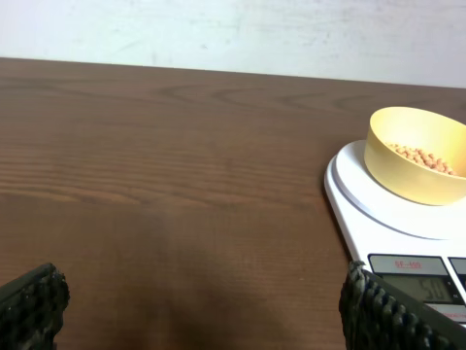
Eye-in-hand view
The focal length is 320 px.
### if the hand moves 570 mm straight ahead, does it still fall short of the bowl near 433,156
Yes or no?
no

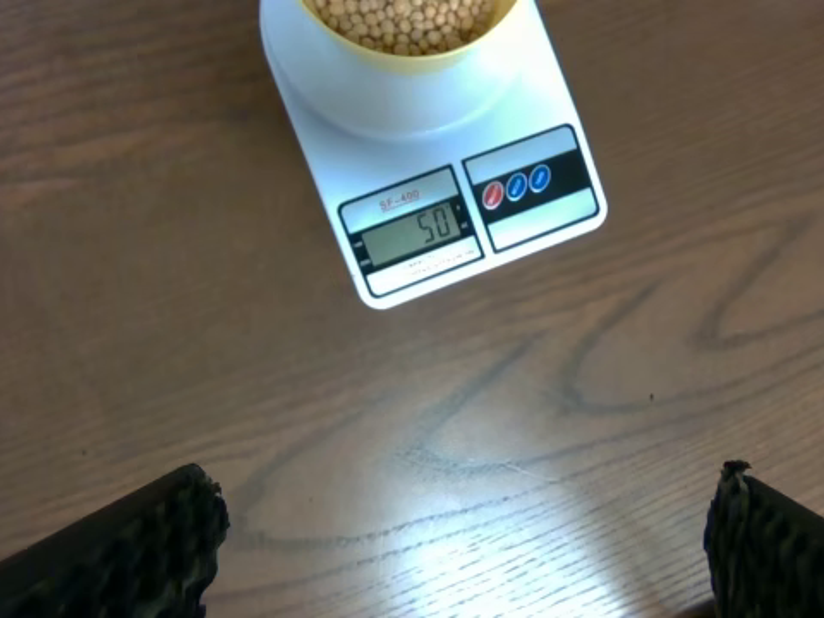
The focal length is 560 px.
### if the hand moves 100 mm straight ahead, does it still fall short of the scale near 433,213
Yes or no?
yes

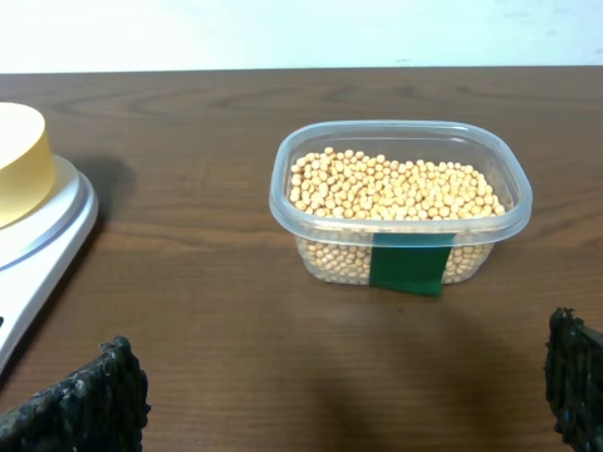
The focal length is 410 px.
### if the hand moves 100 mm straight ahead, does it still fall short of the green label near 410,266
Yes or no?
yes

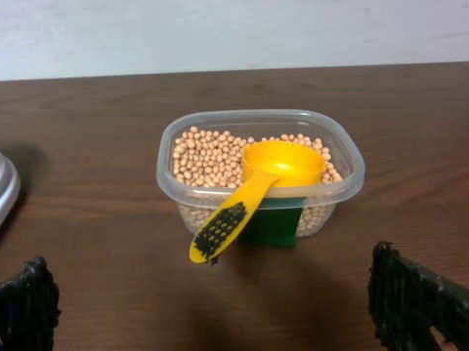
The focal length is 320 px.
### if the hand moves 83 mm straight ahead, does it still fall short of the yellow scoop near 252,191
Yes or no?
yes

